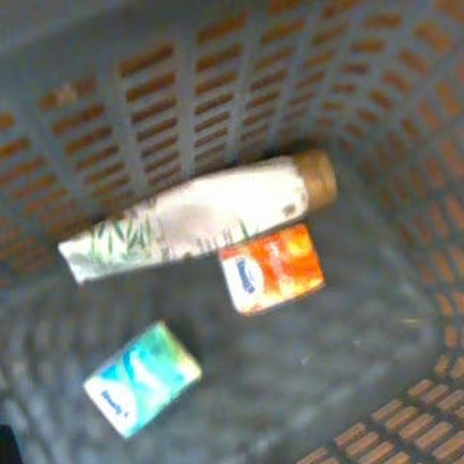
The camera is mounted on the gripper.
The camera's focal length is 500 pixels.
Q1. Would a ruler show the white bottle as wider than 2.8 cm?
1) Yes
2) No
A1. 1)

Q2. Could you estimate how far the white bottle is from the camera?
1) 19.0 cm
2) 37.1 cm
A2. 2)

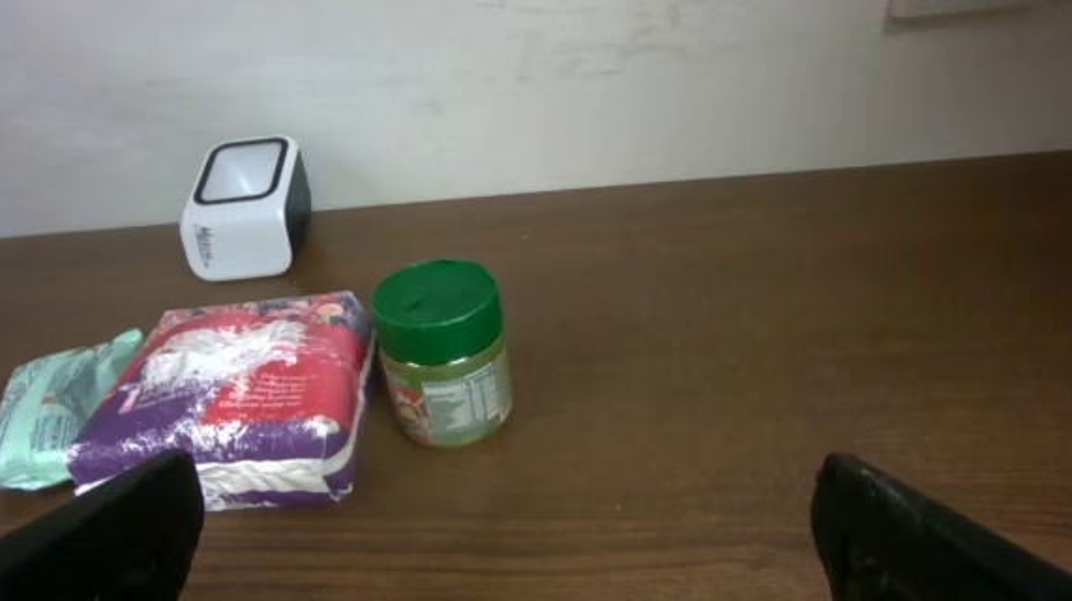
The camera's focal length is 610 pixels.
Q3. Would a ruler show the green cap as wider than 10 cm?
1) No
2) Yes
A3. 1)

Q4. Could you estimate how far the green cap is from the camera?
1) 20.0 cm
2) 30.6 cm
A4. 2)

